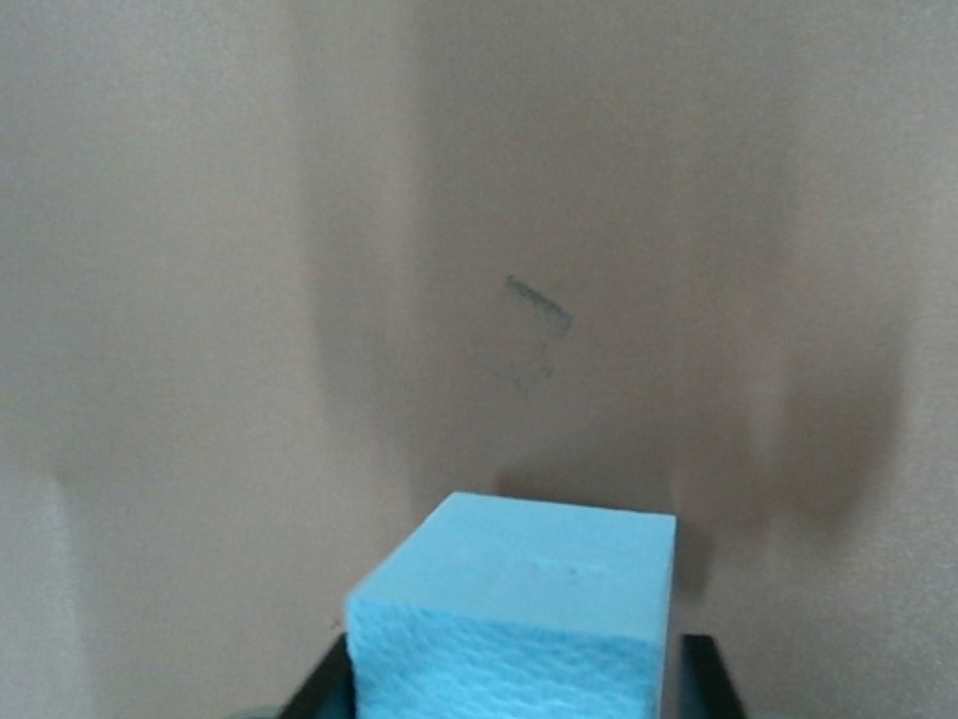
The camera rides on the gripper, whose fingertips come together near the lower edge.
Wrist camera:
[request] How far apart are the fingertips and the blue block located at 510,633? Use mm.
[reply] Roughly 46 mm.
